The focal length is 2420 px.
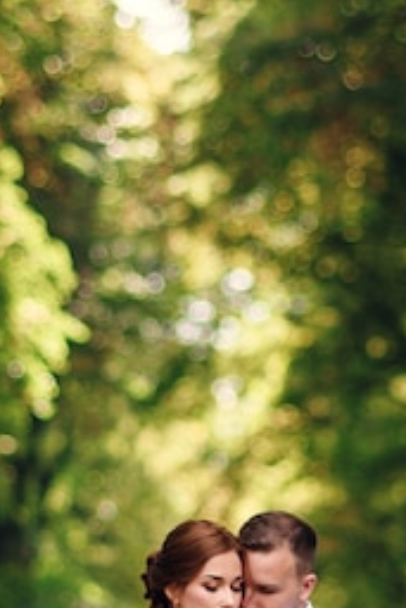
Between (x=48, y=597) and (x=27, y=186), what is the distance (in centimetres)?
1353

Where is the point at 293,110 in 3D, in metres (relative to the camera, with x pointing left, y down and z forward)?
(-0.98, -2.10, 26.42)

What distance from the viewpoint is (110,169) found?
35.9m

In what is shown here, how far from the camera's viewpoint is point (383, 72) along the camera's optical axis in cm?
2555

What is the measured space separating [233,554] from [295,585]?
34 centimetres

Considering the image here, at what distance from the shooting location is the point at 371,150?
30.4m

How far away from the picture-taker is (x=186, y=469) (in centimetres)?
4923

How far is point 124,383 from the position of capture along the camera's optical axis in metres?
38.0

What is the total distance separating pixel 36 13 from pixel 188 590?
70.7 feet

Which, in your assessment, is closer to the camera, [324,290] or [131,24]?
[131,24]

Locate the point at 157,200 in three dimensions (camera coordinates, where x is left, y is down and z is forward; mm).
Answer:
(614, -1406, 33064)

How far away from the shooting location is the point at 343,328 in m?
36.0

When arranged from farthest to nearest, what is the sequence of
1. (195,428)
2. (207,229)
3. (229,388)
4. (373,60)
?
(195,428) → (229,388) → (207,229) → (373,60)

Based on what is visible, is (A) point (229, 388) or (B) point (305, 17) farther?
(A) point (229, 388)

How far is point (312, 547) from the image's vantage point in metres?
6.18

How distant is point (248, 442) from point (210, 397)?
3.17m

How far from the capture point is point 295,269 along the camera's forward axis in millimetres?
34150

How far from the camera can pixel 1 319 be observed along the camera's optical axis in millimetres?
25535

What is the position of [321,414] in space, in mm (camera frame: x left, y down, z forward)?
(-1931, 1796, 39359)

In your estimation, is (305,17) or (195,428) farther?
(195,428)

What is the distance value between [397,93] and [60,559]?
79.6ft

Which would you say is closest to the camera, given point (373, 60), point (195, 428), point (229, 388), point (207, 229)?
point (373, 60)

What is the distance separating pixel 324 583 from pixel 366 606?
2192 mm
